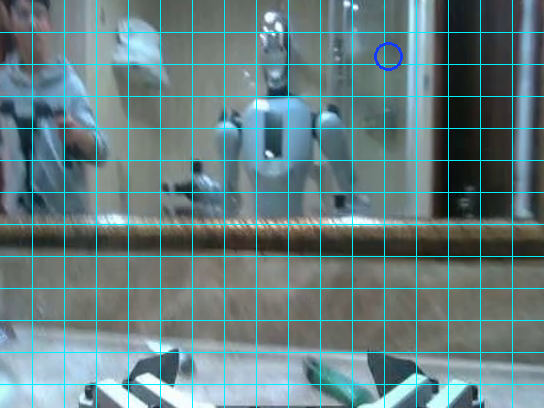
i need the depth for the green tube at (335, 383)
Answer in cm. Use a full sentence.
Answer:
In this image, the depth of the green tube at (335, 383) is roughly 54 cm.
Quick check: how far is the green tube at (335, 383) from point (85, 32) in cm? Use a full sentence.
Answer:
Measured point to point, the green tube at (335, 383) and point (85, 32) are 213 cm apart.
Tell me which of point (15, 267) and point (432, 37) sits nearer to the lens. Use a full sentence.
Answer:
Depth-wise, of point (15, 267) and point (432, 37), the nearer is point (15, 267).
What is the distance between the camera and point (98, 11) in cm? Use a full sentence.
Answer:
In camera coordinates, point (98, 11) has a depth of 226 cm.
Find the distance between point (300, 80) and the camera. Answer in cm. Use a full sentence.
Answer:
Point (300, 80) sits 266 cm from the camera.
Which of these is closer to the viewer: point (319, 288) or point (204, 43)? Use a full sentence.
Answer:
Weighing point (319, 288) against point (204, 43) for camera distance, the nearer is point (319, 288).
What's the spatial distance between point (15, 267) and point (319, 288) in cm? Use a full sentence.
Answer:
Point (319, 288) lies at a distance from point (15, 267) of about 62 cm.
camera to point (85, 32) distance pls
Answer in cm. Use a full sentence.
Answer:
The depth of point (85, 32) is 214 cm.
